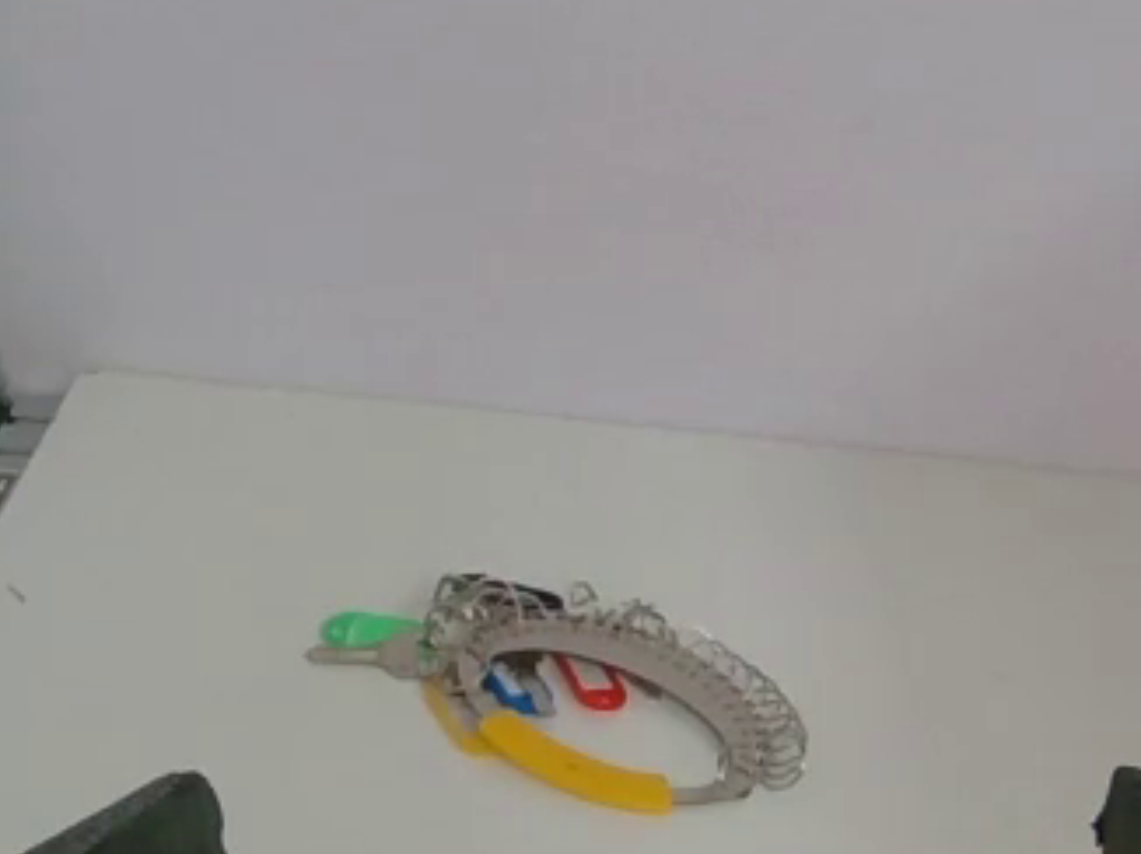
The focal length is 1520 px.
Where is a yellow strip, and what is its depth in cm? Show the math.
Location: (544, 757)
Opposite edges: (482, 727), (669, 807)
Span in the image = √((669 - 482)² + (807 - 727)²) = 203 px
Actual span ≈ 7.9 cm
Depth = focal length × actual span / span in the image = 1520 × 7.9 / 203 = 59.2 cm
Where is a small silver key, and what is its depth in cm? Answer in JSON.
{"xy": [397, 652], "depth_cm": 62.1}
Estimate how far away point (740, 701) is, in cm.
62.7
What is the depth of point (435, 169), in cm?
69.6
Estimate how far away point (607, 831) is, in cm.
56.6
